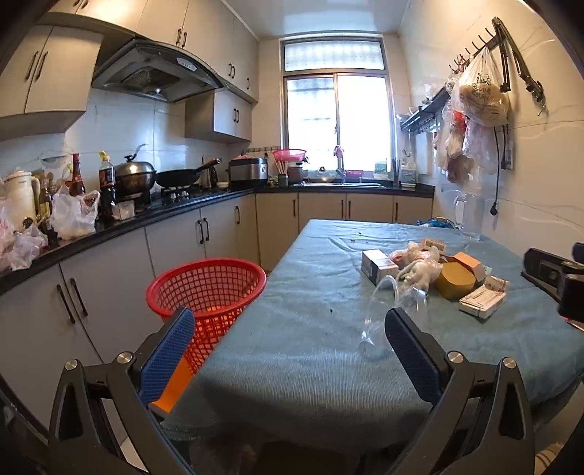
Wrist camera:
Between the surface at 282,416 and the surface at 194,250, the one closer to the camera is the surface at 282,416.
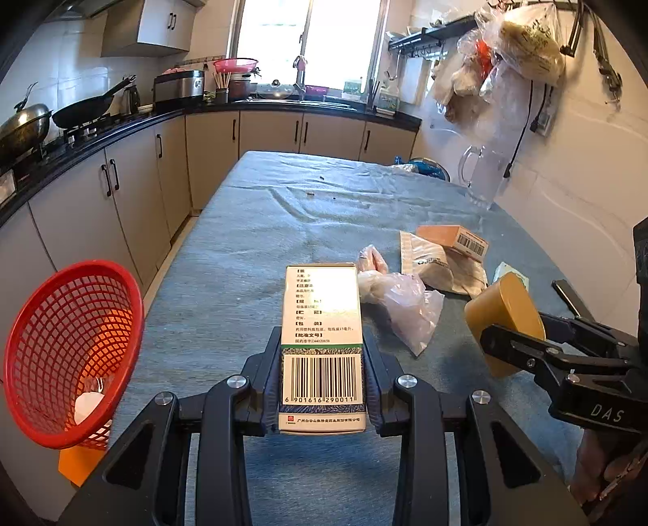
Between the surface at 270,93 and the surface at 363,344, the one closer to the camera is the surface at 363,344.
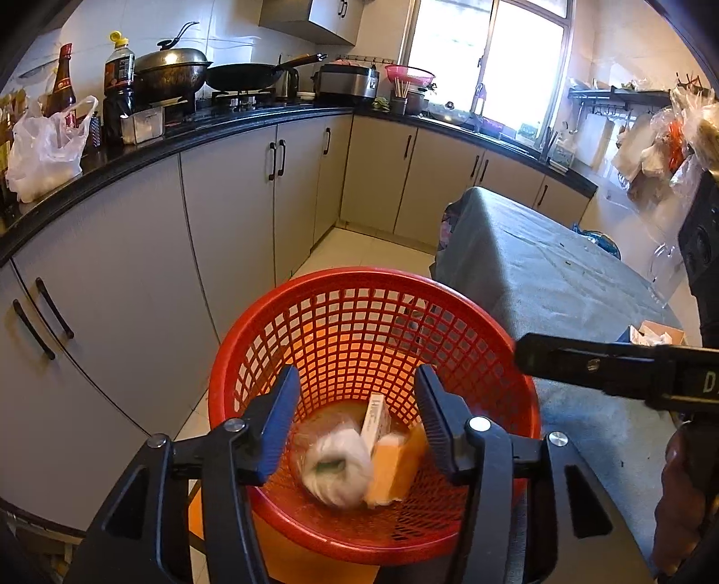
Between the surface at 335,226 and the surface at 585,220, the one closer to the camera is the surface at 585,220.
